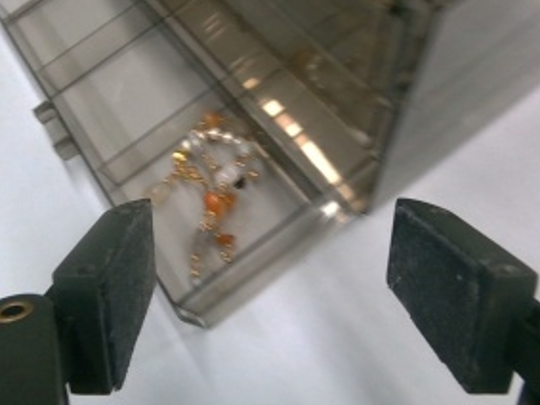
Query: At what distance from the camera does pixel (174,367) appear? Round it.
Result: That's 6 inches.
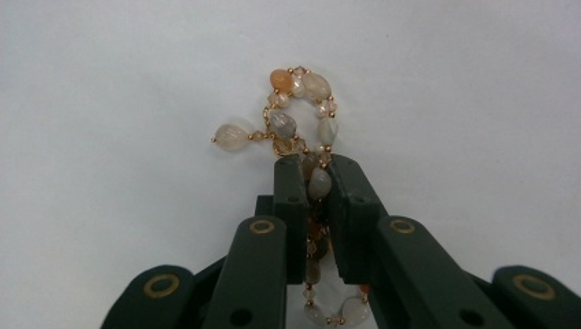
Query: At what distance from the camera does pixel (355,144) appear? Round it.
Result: That's 5 inches.
